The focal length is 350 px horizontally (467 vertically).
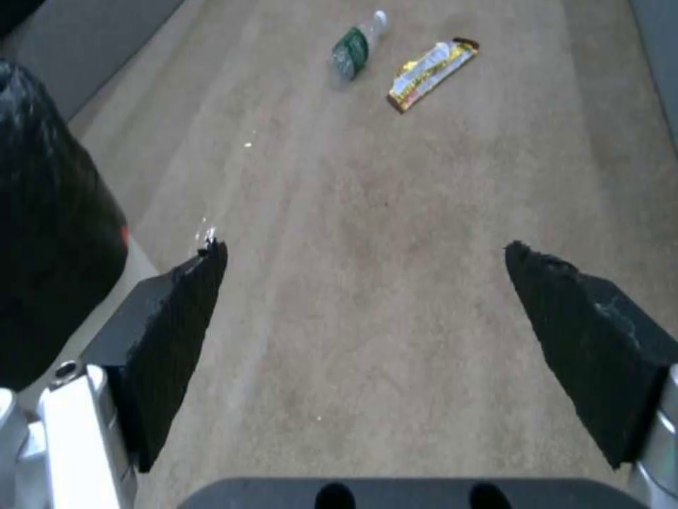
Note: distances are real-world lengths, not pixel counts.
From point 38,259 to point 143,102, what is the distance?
633 millimetres

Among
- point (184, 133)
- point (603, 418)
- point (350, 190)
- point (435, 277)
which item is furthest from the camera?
point (184, 133)

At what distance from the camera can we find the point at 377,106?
2.265 ft

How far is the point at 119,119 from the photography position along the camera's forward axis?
2.825 feet

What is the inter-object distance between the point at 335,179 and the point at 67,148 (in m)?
0.380

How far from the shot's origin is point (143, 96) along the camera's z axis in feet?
2.920

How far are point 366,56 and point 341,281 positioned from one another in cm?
42.4

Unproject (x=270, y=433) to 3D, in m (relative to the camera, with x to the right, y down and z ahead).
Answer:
(-0.088, 0.168, 0.433)

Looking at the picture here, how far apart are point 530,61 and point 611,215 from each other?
0.300 m

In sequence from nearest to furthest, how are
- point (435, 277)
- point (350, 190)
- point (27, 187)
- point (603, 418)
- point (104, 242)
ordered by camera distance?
point (603, 418) → point (27, 187) → point (104, 242) → point (435, 277) → point (350, 190)

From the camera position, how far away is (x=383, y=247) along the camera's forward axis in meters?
0.532

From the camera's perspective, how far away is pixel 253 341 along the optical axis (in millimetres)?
497

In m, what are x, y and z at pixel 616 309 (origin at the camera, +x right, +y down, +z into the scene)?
(0.067, 0.010, 0.083)

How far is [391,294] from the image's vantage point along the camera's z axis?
49.1cm

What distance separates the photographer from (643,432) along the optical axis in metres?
0.076

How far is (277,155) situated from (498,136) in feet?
1.339

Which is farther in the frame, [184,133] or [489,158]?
[184,133]

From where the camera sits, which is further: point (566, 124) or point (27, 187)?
point (566, 124)

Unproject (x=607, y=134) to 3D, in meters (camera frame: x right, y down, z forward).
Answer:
(0.430, -0.146, 0.547)

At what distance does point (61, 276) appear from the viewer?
37.3 cm

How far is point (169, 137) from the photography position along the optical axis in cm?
77.9

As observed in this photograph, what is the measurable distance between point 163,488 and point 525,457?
42.8 cm

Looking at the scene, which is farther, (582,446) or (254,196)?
(254,196)
